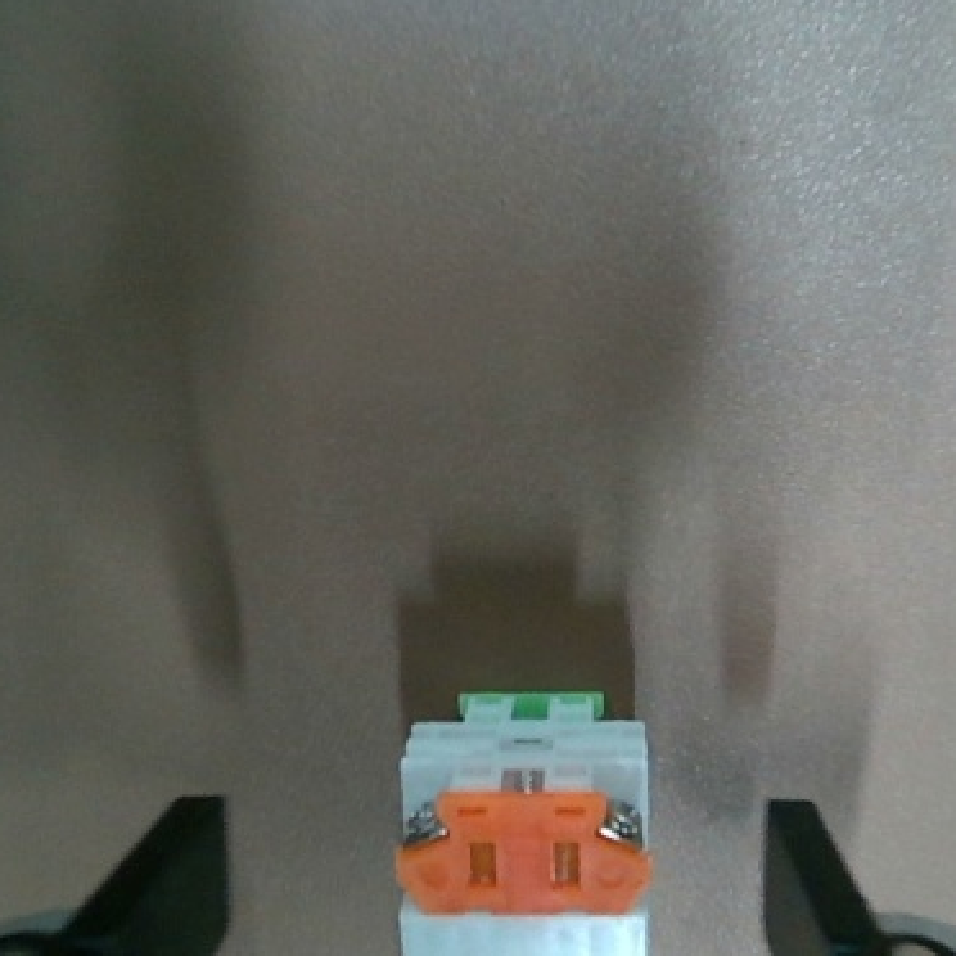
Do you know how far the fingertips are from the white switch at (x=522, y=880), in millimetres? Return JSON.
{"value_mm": 24}
